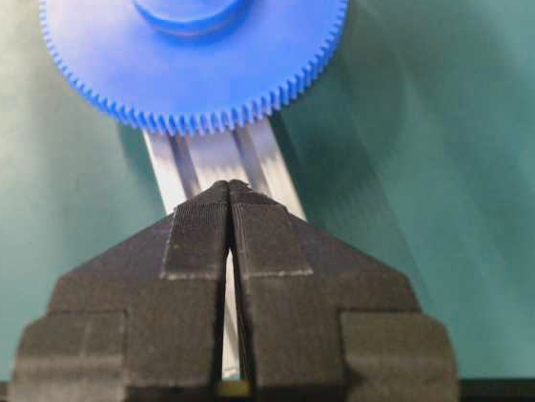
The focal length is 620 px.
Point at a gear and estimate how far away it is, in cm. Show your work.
Position in the image: (201, 50)
Edges: (45, 39), (338, 39)
Apparent span = 338 − 45 = 293 px
Actual span ≈ 13.6 cm
Distance = focal length × actual span ÷ apparent span = 620 × 13.6 ÷ 293 = 28.8 cm
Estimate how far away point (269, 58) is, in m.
0.279
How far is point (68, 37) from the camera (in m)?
0.291
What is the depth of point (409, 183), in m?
0.302
